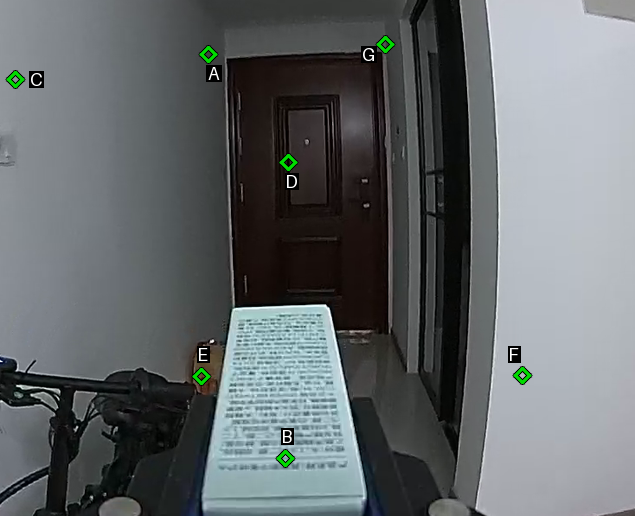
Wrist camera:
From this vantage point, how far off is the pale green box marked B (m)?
around 0.09 m

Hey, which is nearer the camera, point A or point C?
point C

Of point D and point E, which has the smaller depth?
point E

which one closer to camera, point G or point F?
point F

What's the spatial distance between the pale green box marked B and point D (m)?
around 4.05 m

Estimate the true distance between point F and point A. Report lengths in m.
around 2.93 m

